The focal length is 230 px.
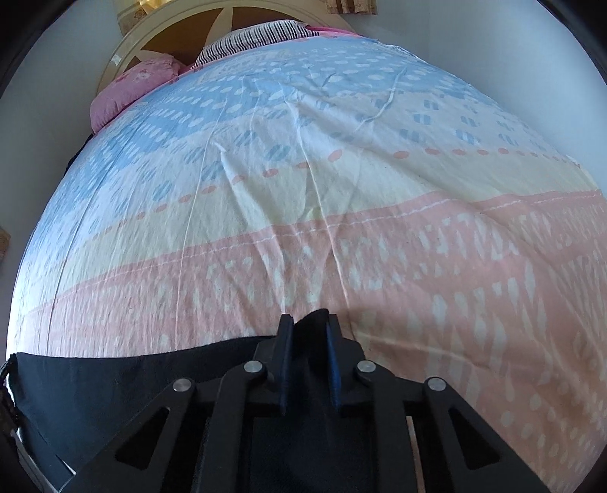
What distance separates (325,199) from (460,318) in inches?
4.79

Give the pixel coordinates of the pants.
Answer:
(113, 387)

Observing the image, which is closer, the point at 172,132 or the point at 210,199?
the point at 210,199

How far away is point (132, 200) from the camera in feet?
0.767

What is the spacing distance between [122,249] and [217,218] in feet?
0.413

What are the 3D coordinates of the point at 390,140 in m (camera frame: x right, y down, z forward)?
(0.081, -0.117, 0.194)

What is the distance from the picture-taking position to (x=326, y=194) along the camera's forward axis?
170 mm

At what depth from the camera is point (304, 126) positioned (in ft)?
0.753

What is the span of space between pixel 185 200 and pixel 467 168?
267 millimetres

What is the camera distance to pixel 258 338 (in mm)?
124

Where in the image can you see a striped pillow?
[258,36]

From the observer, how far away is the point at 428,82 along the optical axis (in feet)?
0.917

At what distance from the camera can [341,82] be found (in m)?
0.293

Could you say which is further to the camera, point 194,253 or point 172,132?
point 172,132

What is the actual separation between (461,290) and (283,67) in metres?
0.558

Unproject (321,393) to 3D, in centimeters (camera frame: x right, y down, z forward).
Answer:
(0.8, 6.4, 10.0)

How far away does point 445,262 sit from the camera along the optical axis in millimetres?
123

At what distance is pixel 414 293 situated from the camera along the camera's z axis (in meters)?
0.119
